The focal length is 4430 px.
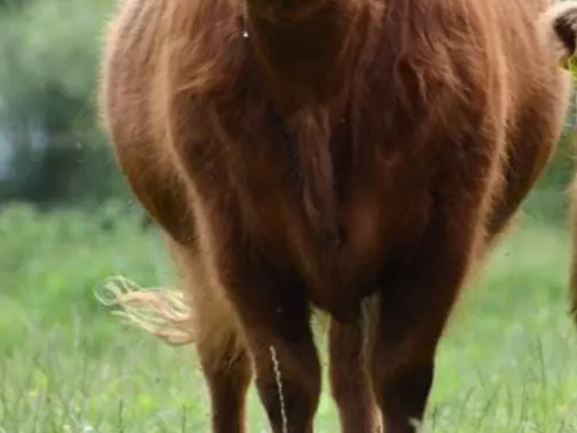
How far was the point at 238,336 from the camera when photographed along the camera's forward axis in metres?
14.8

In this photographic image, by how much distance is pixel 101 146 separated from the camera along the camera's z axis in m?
53.5

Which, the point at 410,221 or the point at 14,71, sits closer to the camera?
the point at 410,221

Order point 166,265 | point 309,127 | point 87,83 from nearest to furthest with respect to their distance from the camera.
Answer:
point 309,127 → point 166,265 → point 87,83

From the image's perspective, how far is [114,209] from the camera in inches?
1709

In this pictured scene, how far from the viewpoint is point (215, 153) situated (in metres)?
13.2

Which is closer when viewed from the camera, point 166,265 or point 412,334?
point 412,334

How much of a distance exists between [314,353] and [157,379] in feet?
22.5

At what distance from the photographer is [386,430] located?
13475 mm

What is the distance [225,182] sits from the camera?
1319cm

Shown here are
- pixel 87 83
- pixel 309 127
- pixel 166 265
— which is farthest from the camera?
pixel 87 83

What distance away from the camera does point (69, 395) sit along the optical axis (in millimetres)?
17773

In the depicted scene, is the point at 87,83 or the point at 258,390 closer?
the point at 258,390

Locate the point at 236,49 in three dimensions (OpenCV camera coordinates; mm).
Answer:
(-152, -487, 12928)

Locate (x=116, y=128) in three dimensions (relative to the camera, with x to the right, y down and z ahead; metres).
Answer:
(-0.64, -0.33, 16.55)

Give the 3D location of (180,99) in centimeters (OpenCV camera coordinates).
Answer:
(-33, -35, 1336)

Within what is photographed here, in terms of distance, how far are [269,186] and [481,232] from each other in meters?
0.85

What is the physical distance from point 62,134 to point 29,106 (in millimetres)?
549

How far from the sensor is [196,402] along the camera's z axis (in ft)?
66.8

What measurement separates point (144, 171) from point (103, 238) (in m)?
22.3

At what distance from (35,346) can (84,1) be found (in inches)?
1381

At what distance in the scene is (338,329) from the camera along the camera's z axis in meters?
14.6

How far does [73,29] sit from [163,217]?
127ft
